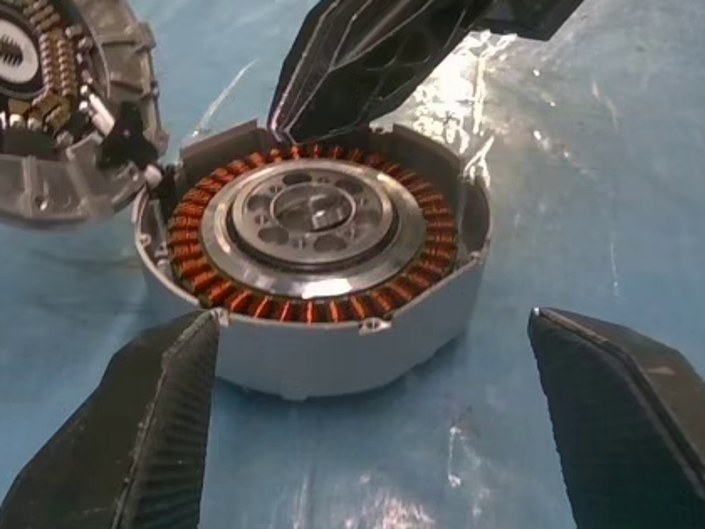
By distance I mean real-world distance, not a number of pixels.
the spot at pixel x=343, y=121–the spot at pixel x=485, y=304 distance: 68 mm.
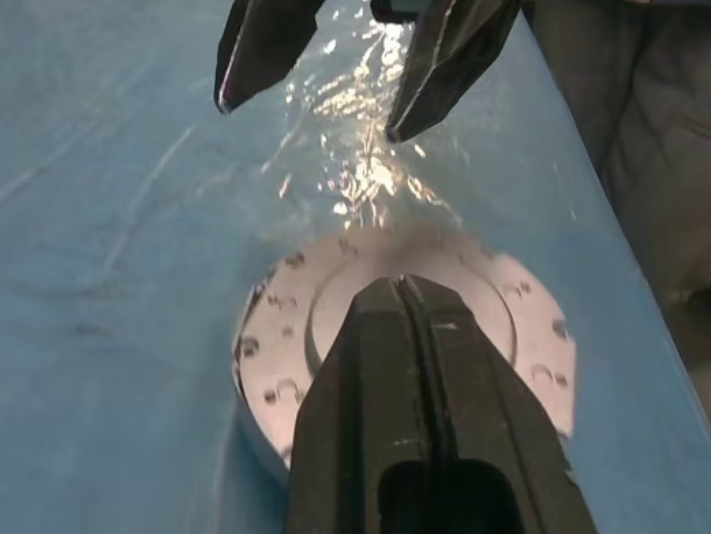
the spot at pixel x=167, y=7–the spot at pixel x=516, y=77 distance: 296 mm.
